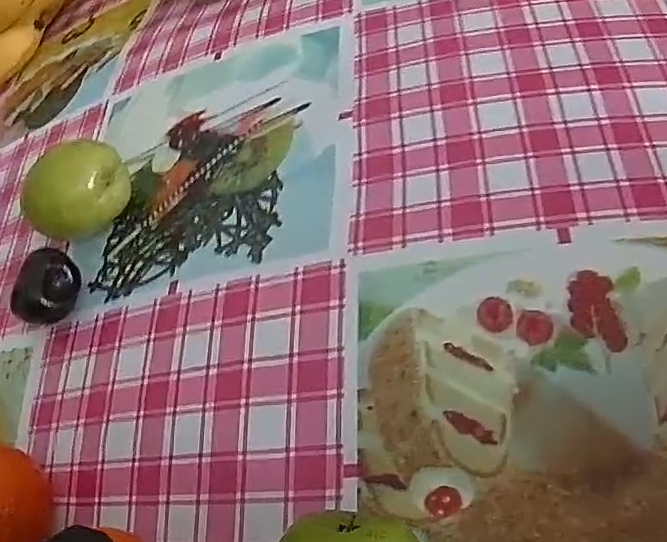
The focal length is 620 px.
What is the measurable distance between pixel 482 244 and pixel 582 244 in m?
0.028

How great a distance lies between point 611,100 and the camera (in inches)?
7.09

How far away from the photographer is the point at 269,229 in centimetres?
20.0

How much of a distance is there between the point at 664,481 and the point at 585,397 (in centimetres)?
2.8

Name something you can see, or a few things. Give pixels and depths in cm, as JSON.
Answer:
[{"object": "pink-and-white checked tablecloth", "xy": [550, 78], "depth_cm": 19.3}]

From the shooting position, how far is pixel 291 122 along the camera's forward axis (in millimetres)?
225

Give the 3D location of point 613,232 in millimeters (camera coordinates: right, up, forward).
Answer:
(75, 14, 155)

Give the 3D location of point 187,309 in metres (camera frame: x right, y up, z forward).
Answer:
(-0.047, -0.011, 0.195)

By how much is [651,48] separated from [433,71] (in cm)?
7.8

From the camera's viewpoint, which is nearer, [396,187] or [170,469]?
[170,469]

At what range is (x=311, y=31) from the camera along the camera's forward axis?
25.1 centimetres

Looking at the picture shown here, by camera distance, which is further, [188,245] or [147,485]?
[188,245]

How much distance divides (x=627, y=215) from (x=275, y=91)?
0.142 metres

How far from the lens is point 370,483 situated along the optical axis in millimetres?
145

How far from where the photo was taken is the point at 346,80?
22.7 centimetres

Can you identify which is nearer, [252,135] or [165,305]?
[165,305]

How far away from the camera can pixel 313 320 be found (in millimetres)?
175

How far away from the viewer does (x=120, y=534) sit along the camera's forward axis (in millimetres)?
145
